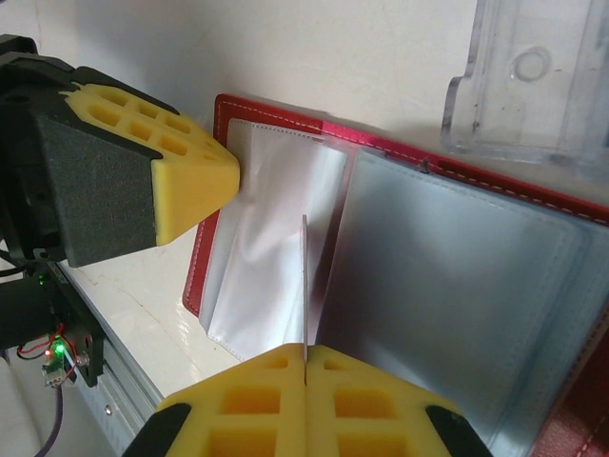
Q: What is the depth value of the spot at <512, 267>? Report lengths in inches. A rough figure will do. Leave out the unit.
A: 4
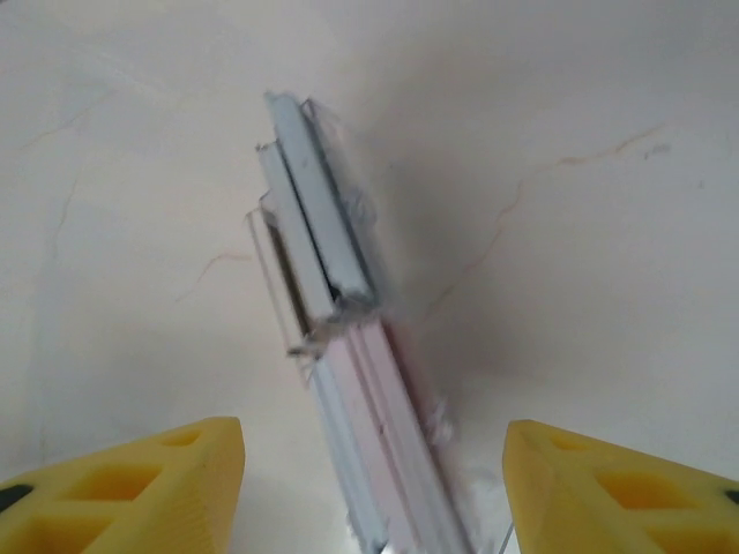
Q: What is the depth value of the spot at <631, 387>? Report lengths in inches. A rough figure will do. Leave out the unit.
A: 9
